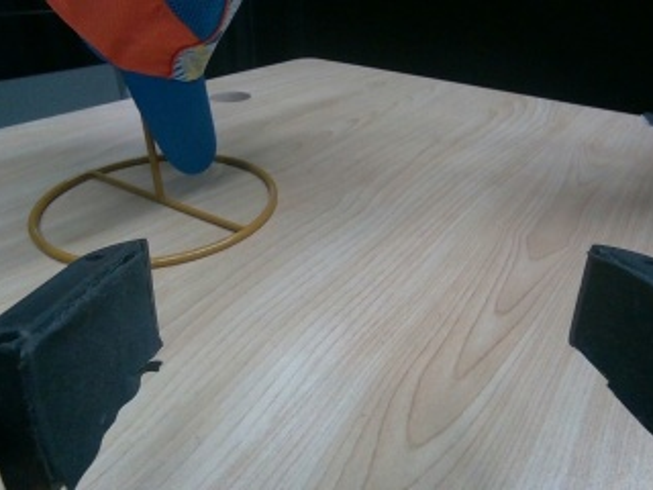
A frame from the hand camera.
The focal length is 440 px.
**Question:** Depth of the cap from the viewer, in inches? Leave out the unit.
**Answer:** 9.3

**Question:** Does a 3 inches opening suffice to grasp the blue fabric at pixel [174, 107] across its width? Reply YES or NO.
**Answer:** YES.

**Question:** Can you estimate how long the blue fabric at pixel [174, 107] is, in inches? Leave out the unit.
**Answer:** 2.6

**Question:** Could you tell me how far apart the blue fabric at pixel [174, 107] and the cap at pixel [156, 35] really are, in inches? Leave out the unit.
**Answer:** 1.8

**Question:** What is the distance between the camera and the blue fabric at pixel [174, 107], in inches? Leave out the unit.
**Answer:** 10.7

